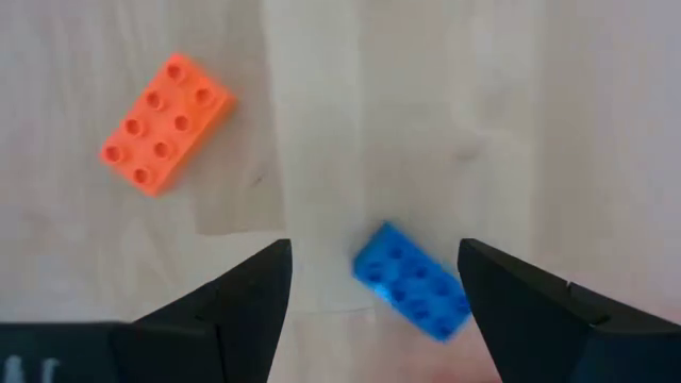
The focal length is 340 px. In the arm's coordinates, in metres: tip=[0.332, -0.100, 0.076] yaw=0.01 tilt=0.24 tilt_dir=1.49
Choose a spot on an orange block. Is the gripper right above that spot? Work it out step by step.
Orange block: at (165, 122)
Going straight down, the gripper lands at: (358, 209)
Gap right in the picture ≈ -0.094 m
Gap up in the picture ≈ 0.045 m
Picture right, in the arm's axes = (cos(yaw), sin(yaw)) = (cos(0.01), sin(0.01)) = (1.000, 0.010)
Picture up, in the arm's axes = (-sin(yaw), cos(yaw)) = (-0.010, 1.000)
Move = gap right × picture right + gap up × picture up = -0.094 × (1.000, 0.010) + 0.045 × (-0.010, 1.000) = (-0.094, 0.044) m
New position = tip + move = (0.332, -0.100) + (-0.094, 0.044) = (0.238, -0.056) m
Distance to move = √((-0.094)² + 0.044²) = 0.104 m
Lined up (within 0.02 m)? 0.104 ≥ 0.02, so no
